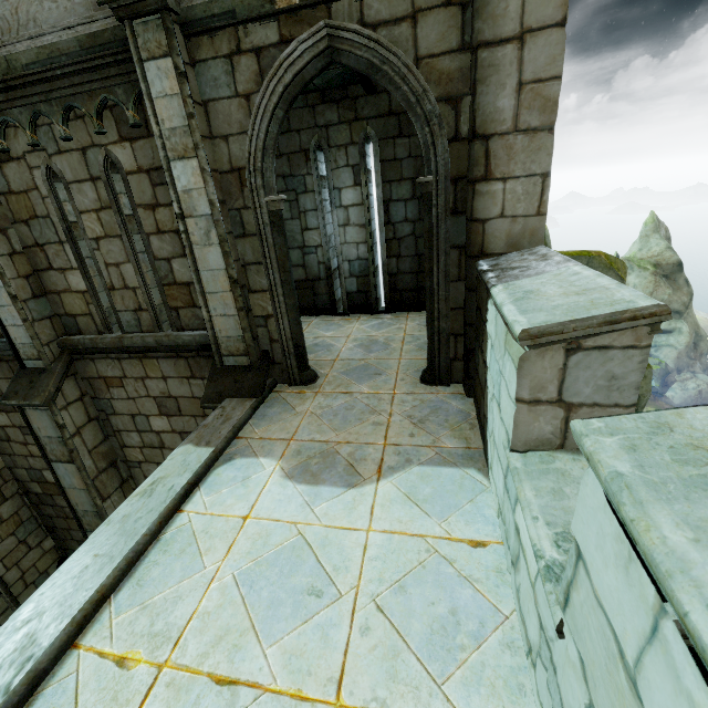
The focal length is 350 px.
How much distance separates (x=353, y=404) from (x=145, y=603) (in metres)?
2.76

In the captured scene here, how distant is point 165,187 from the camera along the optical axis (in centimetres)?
464

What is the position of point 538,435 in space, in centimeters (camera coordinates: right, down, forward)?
(111, 49, 213)

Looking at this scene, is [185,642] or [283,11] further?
[283,11]

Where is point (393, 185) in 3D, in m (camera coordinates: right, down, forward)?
(0.76, -3.27, 6.86)

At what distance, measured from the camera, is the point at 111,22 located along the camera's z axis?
3.75m

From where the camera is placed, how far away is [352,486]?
10.7 feet

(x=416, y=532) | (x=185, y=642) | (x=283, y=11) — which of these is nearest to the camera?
(x=185, y=642)

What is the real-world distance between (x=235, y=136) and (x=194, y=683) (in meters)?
4.79

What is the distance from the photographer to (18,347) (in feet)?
19.0

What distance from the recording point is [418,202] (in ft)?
22.7

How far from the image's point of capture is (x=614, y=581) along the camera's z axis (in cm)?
95

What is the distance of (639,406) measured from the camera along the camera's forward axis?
618 centimetres

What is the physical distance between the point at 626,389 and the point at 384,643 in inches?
78.5

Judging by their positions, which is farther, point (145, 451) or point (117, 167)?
point (145, 451)

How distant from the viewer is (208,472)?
11.9ft

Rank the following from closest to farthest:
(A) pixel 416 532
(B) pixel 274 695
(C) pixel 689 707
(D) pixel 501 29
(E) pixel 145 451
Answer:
(C) pixel 689 707, (B) pixel 274 695, (A) pixel 416 532, (D) pixel 501 29, (E) pixel 145 451

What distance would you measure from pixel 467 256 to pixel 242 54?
3.14m

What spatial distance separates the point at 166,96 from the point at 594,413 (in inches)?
194

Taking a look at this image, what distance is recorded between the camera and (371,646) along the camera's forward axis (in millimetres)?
2070

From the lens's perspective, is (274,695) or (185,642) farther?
(185,642)

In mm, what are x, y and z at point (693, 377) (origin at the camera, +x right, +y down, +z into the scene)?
(55014, 3859, 57438)

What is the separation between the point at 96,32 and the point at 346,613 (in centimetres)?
596
